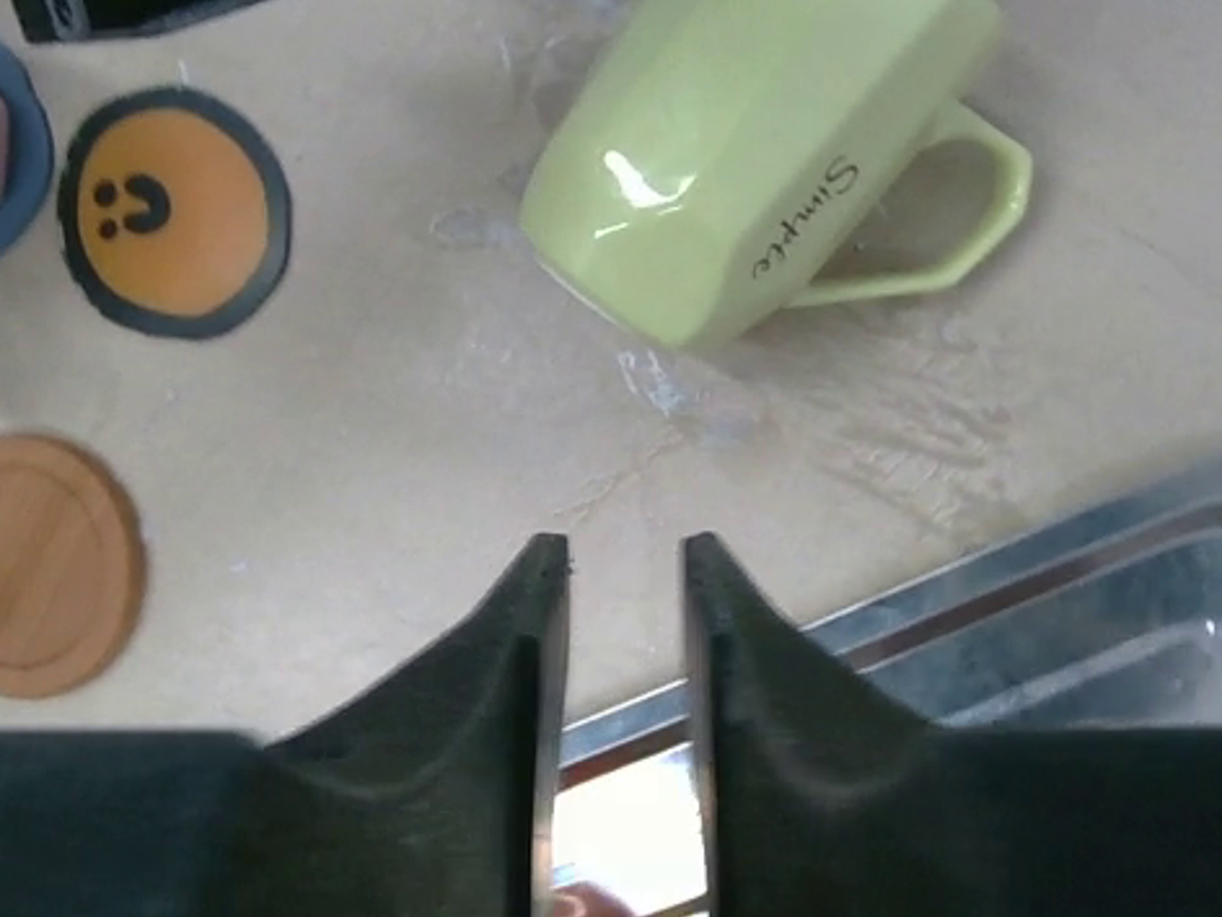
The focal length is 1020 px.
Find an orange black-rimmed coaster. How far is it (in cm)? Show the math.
Location: (177, 211)
Opposite edges: (176, 89), (176, 335)
Size in pixels = 335 - 89 = 246 px
Real size ~ 8.3 cm
Distance from the camera = focal length * real size / size in pixels = 1020 * 8.3 / 246 = 34.4 cm
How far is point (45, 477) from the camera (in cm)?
34.4
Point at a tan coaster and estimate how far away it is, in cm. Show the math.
Location: (27, 558)
Opposite edges: (27, 436), (27, 698)
Size in pixels = 698 - 436 = 262 px
Real size ~ 9.0 cm
Distance from the camera = focal length * real size / size in pixels = 1020 * 9.0 / 262 = 35.0 cm
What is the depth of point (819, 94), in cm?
22.5
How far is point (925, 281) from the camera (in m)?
0.290
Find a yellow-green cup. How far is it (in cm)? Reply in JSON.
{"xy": [803, 47], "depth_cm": 22.2}
